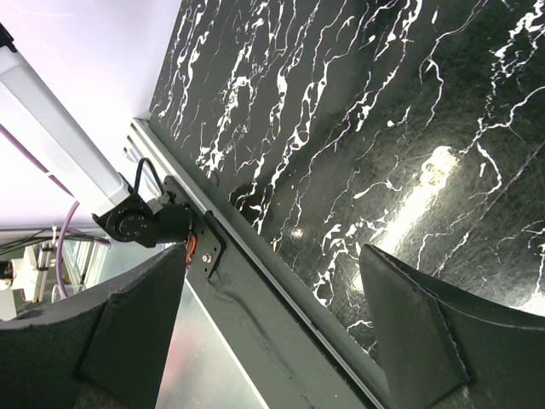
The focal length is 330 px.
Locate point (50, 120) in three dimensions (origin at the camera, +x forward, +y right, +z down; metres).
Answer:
(0.336, -0.229, -0.089)

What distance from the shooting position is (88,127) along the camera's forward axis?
66.7cm

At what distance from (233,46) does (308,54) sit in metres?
0.148

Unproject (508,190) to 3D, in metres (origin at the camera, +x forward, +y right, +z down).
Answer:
(0.249, 0.176, -0.013)

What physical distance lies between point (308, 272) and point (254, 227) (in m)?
0.103

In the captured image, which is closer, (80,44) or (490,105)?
(490,105)

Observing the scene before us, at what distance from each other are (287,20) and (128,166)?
18.95 inches

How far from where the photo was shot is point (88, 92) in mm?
625

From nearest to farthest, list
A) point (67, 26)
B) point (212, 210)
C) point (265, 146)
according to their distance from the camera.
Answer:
point (265, 146), point (212, 210), point (67, 26)

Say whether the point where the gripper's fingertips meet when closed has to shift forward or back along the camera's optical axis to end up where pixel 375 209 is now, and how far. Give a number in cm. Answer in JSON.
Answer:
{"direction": "forward", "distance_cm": 17.4}

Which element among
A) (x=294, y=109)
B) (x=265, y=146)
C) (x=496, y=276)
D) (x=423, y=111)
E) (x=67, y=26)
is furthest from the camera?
(x=67, y=26)

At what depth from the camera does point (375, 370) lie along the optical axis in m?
0.322

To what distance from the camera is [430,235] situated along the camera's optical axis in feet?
0.945

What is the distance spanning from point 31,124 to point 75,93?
34.2cm

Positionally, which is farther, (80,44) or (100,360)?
(80,44)

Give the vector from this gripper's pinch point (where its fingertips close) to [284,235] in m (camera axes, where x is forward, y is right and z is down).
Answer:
(0.257, 0.013, 0.014)

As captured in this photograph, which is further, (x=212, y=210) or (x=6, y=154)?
(x=6, y=154)

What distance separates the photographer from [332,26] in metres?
0.360

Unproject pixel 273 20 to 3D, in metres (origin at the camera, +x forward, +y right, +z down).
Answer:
(0.423, -0.003, -0.240)

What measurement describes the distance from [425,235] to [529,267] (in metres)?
0.076

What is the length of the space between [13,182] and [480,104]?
2.536 feet

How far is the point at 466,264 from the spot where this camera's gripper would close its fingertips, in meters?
0.198

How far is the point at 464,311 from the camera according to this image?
0.073m

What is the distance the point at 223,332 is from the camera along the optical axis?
48.0 cm

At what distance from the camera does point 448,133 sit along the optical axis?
0.279m

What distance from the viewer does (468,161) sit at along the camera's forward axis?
0.268 metres

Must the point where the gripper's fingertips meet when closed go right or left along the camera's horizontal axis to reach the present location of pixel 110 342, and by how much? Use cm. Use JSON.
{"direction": "left", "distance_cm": 3.9}
